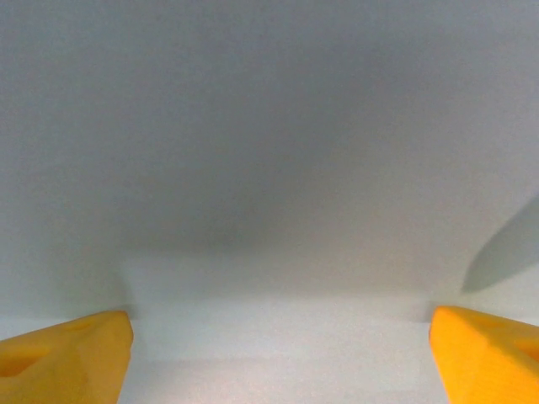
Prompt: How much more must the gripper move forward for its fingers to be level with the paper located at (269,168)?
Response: 8 mm

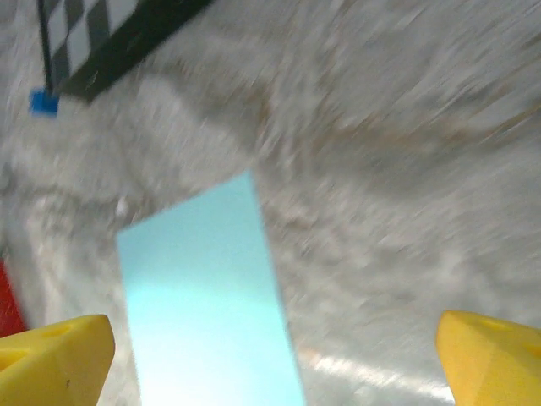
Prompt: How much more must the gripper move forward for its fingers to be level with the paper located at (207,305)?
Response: 134 mm

